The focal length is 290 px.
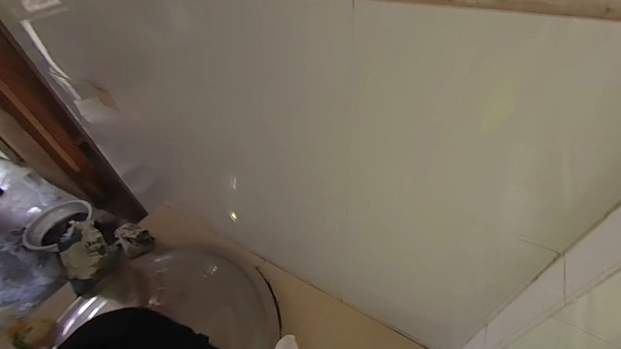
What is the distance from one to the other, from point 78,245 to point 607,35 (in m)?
1.620

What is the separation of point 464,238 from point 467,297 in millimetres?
180

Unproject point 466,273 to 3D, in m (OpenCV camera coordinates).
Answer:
(0.497, 0.316, 0.912)

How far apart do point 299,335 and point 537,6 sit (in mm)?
1036

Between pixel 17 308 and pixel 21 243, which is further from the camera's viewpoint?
pixel 21 243

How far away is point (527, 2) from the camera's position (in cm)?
26.5

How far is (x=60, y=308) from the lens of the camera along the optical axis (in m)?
0.929

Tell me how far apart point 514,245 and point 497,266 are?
80 millimetres

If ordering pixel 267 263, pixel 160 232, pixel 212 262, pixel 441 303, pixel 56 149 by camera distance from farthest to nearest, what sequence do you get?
1. pixel 56 149
2. pixel 212 262
3. pixel 160 232
4. pixel 267 263
5. pixel 441 303

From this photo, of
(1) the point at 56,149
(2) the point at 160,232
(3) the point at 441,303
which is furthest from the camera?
(1) the point at 56,149

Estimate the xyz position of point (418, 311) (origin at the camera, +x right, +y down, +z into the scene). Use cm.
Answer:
(36.0, 45.8, 95.0)

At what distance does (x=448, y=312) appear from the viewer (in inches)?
35.56

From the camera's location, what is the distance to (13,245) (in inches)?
76.42

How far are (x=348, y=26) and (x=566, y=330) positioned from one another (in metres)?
1.155

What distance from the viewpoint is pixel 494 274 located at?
0.869m

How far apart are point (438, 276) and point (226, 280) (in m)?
0.729

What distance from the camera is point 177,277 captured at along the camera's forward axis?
4.009 ft

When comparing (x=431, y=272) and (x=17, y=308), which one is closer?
(x=431, y=272)

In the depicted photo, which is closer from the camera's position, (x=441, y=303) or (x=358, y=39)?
(x=441, y=303)

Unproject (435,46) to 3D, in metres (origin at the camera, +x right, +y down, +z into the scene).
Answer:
(0.410, -0.418, 0.934)

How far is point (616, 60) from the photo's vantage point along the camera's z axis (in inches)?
27.58

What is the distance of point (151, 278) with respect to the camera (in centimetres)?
114.0

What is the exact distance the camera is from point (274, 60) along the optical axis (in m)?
2.041
